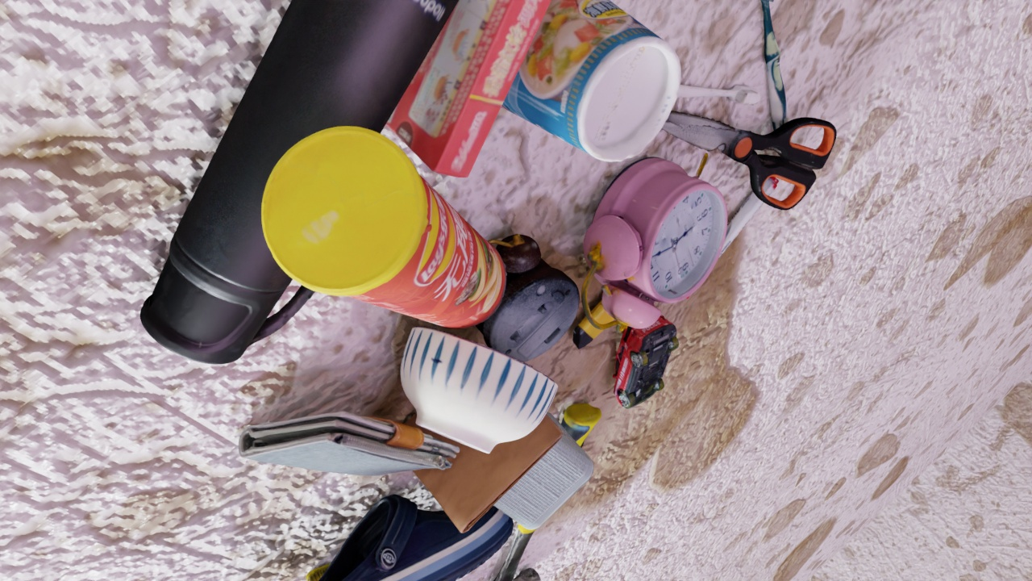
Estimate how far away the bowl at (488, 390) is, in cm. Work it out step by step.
Opposite edges: (402, 352), (548, 413)
Actual size across the line of sight ≈ 11.5 cm
Size in the image = √((548 - 402)² + (413 - 352)²) = 158 px
Focal length ≈ 740 px
Distance = focal length · actual size / size in the image = 740 · 11.5 / 158 = 53.9 cm
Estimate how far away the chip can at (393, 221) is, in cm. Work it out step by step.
Opposite edges: (299, 141), (472, 326)
Actual size across the line of sight ≈ 14.0 cm
Size in the image = √((472 - 299)² + (326 - 141)²) = 253 px
Distance = focal length · actual size / size in the image = 740 · 14.0 / 253 = 40.9 cm
